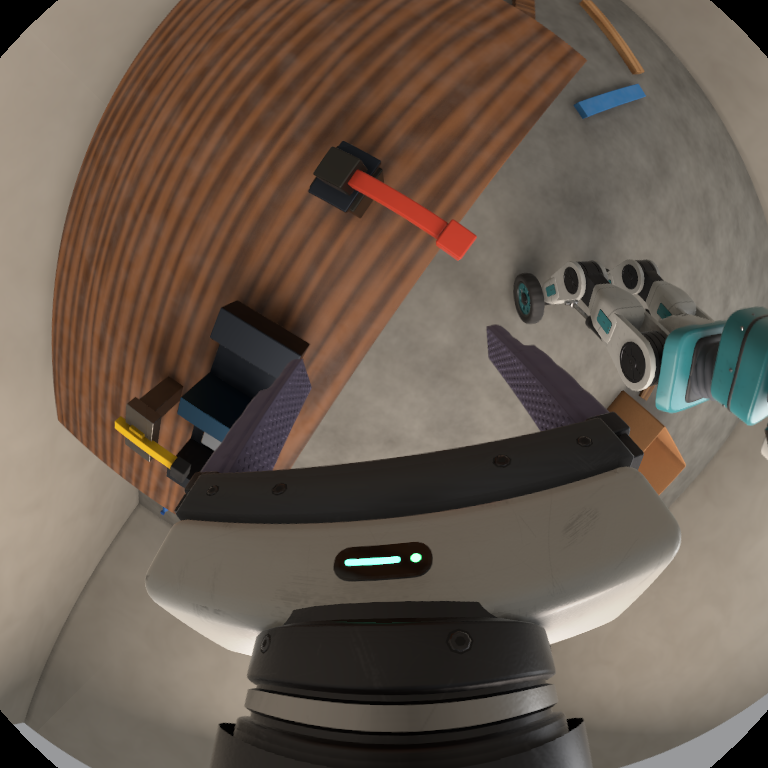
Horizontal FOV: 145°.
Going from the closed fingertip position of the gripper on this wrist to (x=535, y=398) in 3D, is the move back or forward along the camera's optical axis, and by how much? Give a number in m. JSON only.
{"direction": "back", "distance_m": 0.082}

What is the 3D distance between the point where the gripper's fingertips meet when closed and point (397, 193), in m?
0.161

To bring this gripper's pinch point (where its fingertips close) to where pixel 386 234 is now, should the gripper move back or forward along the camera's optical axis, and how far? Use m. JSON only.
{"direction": "forward", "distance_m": 0.176}

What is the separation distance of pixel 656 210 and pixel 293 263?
1.781m

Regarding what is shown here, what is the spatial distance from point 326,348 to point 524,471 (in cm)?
42.0

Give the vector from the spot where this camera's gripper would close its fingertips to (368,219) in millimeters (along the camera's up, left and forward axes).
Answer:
(207, 29, 167)

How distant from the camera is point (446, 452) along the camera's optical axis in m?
0.077

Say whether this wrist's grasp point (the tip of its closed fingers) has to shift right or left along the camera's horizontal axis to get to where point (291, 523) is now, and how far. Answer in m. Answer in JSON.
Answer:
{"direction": "left", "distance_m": 0.031}

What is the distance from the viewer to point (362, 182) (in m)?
0.243

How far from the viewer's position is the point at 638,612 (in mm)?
1582

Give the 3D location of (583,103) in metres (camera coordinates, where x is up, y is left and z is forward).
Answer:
(1.243, -0.884, 0.714)

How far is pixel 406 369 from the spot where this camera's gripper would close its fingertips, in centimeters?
116.2

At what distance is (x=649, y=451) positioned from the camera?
58.09 inches

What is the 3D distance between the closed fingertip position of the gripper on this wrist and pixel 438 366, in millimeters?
1173

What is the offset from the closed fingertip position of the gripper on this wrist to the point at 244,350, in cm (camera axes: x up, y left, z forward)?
(2.7, 19.6, 17.0)

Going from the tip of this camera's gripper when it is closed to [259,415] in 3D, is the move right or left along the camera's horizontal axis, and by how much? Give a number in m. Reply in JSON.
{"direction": "left", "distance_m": 0.070}

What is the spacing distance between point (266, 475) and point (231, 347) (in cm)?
34.9

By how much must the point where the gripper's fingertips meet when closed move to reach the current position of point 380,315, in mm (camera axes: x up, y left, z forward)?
(82, 13, 228)

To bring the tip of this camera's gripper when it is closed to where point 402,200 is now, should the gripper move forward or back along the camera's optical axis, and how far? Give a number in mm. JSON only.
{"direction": "forward", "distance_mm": 37}

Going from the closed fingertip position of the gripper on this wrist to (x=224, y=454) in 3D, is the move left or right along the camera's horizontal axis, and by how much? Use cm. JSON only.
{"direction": "left", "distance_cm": 7.5}
